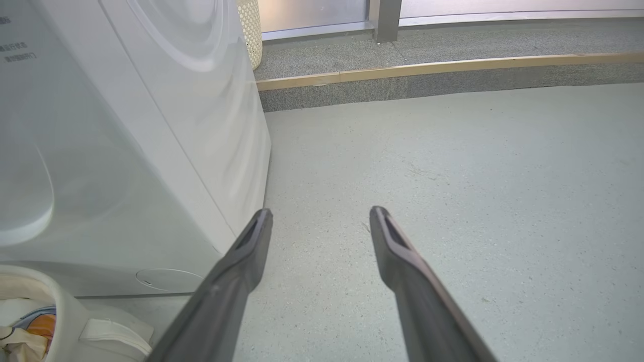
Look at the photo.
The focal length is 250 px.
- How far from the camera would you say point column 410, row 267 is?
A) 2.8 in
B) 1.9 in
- A) 2.8 in
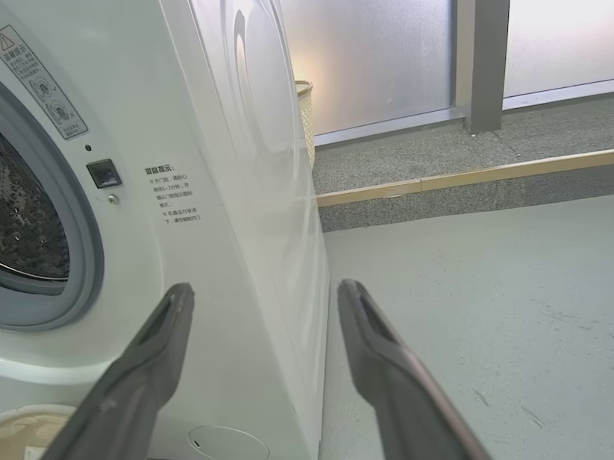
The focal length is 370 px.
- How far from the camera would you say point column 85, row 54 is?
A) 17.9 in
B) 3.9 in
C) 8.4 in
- C) 8.4 in
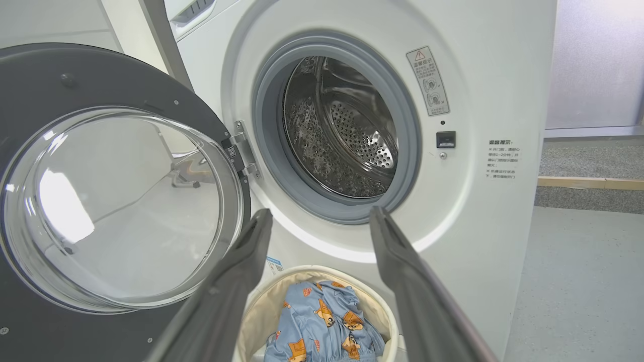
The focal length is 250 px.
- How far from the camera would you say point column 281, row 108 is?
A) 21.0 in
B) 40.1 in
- A) 21.0 in
